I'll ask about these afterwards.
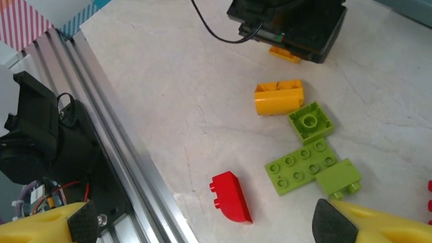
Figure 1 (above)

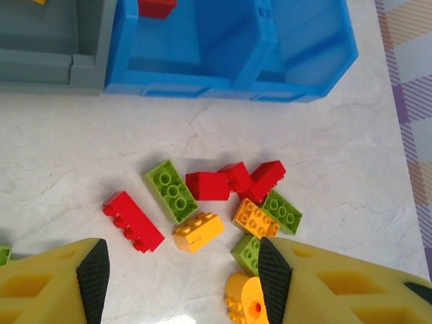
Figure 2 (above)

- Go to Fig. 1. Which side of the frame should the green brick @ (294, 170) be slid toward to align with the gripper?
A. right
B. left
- B.
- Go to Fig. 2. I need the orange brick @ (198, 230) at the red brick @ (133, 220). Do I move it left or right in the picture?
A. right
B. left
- B.
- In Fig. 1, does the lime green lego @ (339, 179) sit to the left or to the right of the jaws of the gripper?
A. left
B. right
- B.
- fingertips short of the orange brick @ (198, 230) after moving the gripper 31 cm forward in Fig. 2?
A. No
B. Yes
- A.
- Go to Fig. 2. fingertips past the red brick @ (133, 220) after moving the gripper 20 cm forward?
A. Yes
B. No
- A.
